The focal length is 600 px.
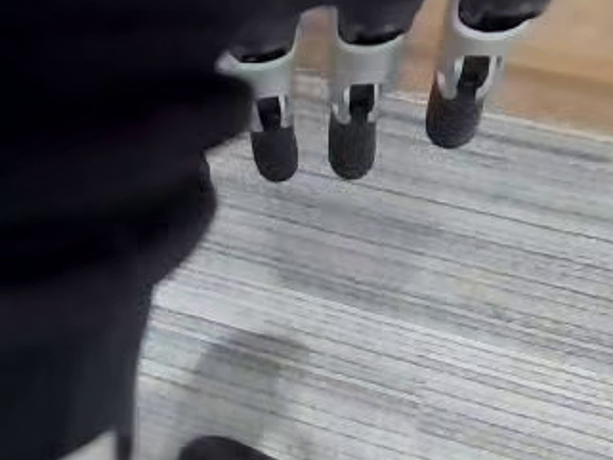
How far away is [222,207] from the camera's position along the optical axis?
0.60 m

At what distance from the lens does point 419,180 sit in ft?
2.06

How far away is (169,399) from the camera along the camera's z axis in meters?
0.56

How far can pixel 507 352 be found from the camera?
1.965 ft

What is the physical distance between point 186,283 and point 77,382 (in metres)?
0.54

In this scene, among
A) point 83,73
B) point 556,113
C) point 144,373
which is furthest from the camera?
point 556,113

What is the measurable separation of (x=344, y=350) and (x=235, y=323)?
10.6 cm

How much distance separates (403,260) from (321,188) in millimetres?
108

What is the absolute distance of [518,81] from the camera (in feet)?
2.20

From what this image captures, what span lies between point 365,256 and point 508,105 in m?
0.25

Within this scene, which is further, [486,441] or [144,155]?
[486,441]

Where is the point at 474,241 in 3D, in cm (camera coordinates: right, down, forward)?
(16.3, 1.1, 62.1)

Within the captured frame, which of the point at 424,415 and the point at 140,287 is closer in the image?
the point at 140,287

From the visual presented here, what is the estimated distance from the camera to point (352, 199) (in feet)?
2.03

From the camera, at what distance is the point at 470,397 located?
1.918 ft

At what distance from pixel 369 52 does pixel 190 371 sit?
0.46 meters

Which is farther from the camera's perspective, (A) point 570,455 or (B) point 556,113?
(B) point 556,113

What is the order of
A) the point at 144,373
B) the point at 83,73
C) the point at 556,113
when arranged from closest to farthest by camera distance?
the point at 83,73 < the point at 144,373 < the point at 556,113

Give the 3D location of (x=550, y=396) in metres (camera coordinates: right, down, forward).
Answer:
(0.221, 0.152, 0.591)

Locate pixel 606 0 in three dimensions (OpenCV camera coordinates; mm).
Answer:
(247, -191, 537)

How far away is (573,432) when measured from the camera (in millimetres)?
583

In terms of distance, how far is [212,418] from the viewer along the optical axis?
0.56 m

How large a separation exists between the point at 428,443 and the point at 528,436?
0.09 m
